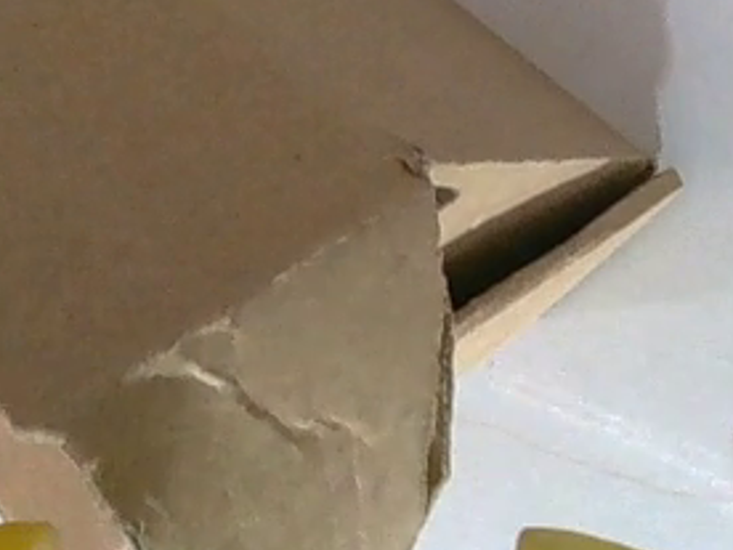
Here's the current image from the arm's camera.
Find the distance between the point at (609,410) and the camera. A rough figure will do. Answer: 258 millimeters
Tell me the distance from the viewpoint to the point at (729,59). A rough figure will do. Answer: 230 millimeters
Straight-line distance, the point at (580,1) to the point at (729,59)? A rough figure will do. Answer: 35 millimeters
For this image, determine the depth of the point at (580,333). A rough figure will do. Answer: 258 millimeters
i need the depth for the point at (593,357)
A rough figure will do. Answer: 257 millimeters
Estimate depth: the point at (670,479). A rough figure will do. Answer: 255 millimeters
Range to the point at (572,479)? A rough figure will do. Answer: 266 millimeters
